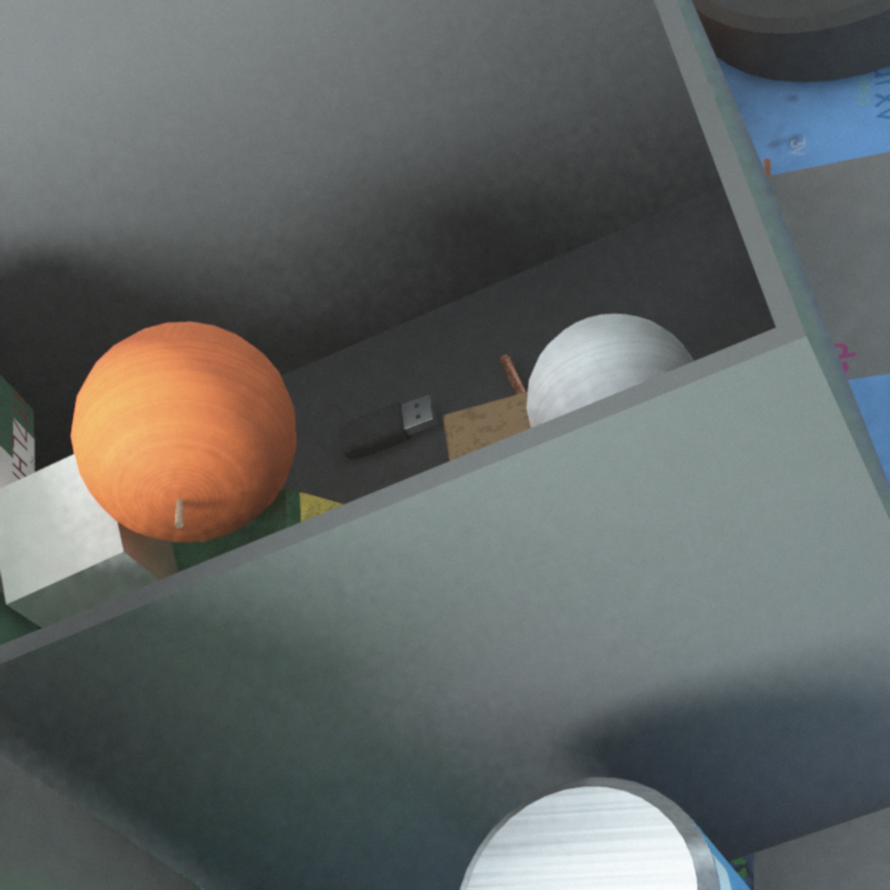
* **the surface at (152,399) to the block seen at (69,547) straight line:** 2.8 inches.
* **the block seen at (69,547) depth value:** 22.5 inches.
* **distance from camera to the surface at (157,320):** 27.1 inches.
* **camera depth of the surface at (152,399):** 20.9 inches.
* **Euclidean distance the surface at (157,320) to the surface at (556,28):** 7.5 inches.
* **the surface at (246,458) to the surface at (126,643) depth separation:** 5.4 inches.
